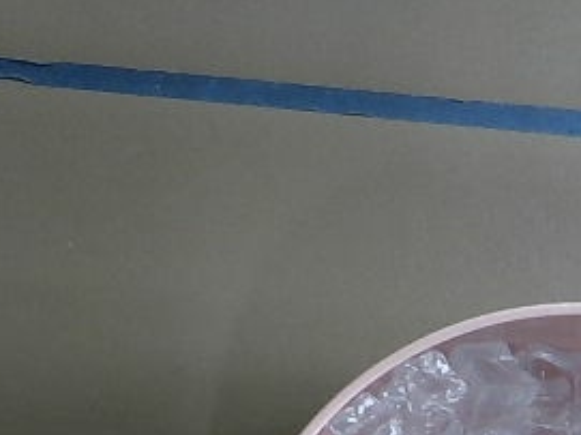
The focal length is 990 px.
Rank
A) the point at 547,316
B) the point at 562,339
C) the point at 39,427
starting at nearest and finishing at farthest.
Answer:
the point at 547,316, the point at 562,339, the point at 39,427

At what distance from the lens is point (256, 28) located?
39.0 cm

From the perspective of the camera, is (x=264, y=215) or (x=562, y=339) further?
(x=264, y=215)

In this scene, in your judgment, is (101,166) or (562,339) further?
(101,166)

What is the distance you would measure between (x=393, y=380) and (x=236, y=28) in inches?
5.95

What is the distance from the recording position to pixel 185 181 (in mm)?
386

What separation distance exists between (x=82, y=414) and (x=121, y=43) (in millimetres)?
146

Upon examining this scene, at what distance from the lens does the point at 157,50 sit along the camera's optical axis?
38.7 cm

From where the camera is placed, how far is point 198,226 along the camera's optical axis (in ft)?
1.267

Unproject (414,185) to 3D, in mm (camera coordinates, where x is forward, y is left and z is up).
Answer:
(391, -48, 12)

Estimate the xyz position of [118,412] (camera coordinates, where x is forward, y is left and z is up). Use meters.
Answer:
(0.382, 0.067, -0.077)

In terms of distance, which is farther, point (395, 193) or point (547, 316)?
point (395, 193)

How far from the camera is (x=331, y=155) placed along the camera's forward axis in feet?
1.278

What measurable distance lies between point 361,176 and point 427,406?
10.0 cm

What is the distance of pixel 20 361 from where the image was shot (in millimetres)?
381

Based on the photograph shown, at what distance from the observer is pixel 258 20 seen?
39.0 cm

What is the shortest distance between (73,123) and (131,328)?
84 millimetres

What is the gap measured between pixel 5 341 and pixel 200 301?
7.9 cm

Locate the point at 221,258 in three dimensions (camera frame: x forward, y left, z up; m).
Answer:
(0.386, 0.027, -0.016)

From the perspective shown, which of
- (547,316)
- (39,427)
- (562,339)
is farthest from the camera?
(39,427)

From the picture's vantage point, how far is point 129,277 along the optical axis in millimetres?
384

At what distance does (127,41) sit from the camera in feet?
1.269

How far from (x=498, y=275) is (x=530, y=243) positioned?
0.057 ft
